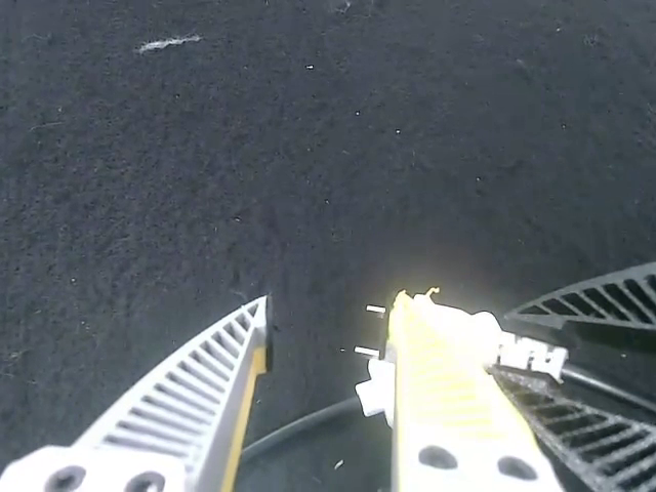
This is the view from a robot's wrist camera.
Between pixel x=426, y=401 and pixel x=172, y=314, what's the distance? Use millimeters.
133 mm.
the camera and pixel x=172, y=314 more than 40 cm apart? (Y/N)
N.
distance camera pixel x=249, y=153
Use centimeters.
23.0 cm.
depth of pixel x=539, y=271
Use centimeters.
20.1 cm.
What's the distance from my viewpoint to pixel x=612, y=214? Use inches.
8.4 in.
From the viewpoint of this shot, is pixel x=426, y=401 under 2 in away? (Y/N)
N.
